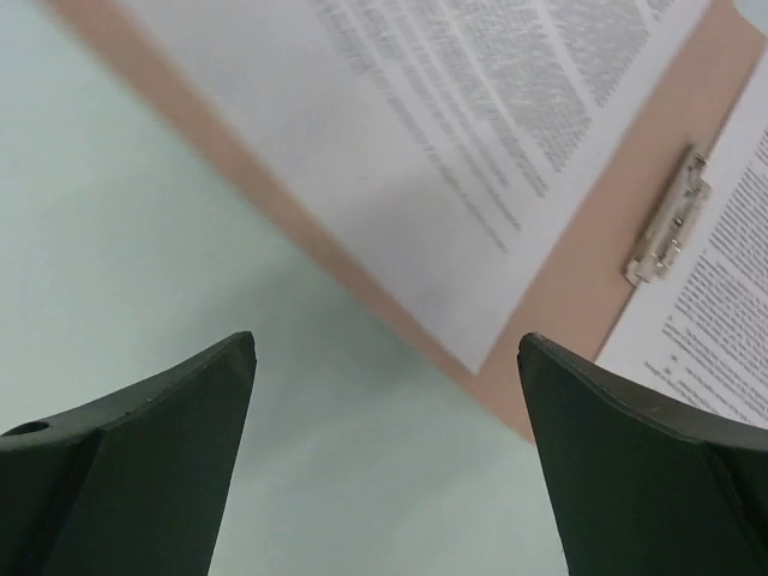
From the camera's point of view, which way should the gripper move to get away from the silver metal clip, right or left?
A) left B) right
A

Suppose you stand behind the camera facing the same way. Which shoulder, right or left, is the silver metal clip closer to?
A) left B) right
B

